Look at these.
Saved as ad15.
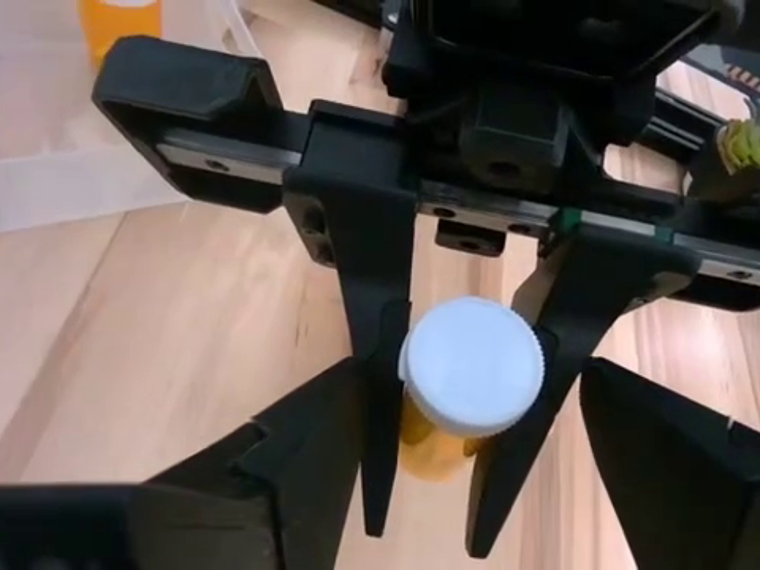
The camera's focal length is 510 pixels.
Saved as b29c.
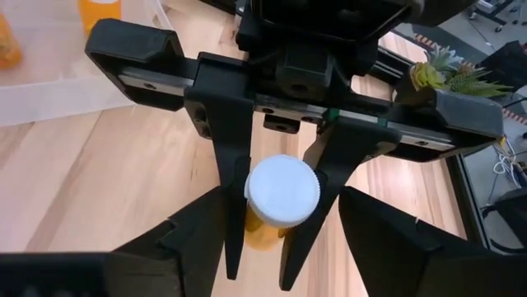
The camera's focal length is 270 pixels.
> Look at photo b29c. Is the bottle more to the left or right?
left
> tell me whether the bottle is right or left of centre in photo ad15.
left
